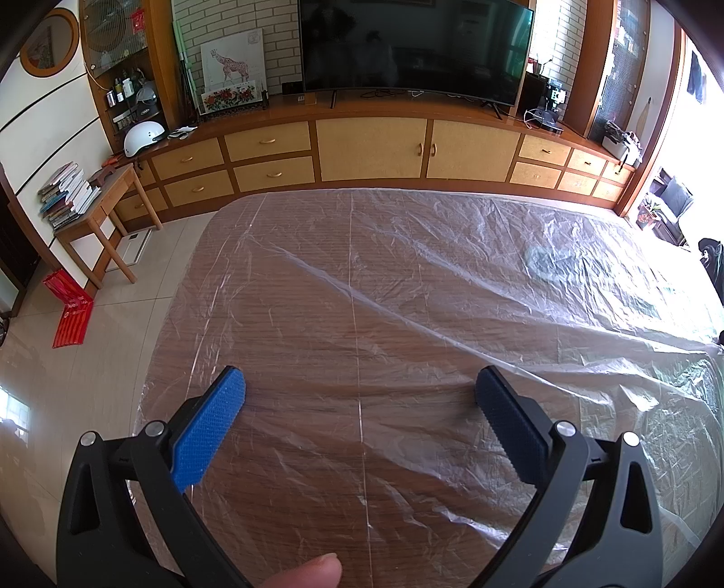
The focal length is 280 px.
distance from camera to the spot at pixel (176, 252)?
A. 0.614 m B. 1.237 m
B
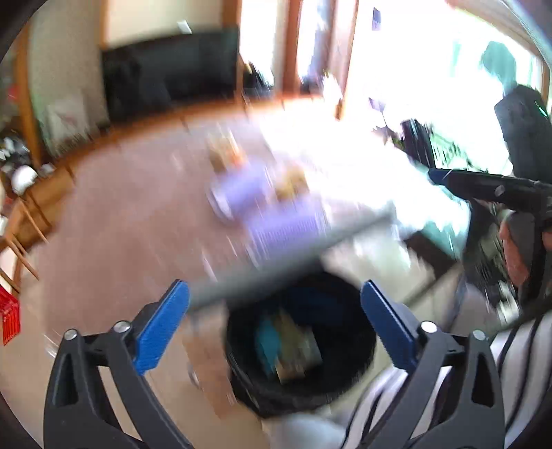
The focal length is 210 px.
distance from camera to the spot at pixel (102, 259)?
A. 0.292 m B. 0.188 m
B
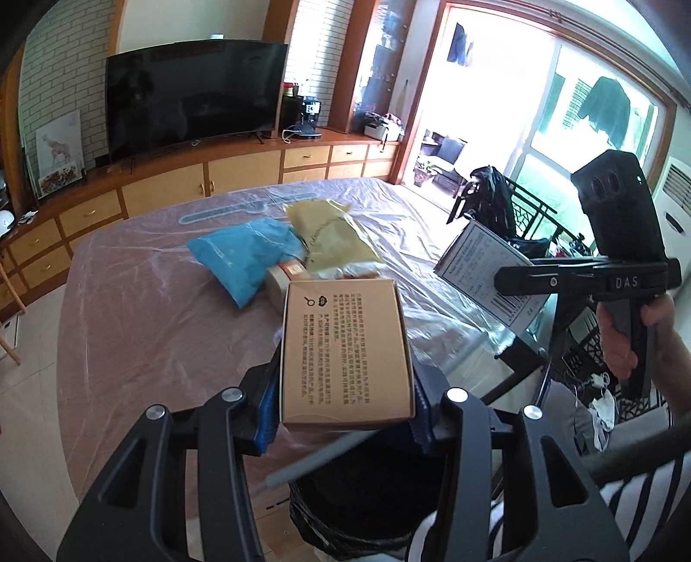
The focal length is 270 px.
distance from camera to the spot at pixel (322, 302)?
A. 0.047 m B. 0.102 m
B
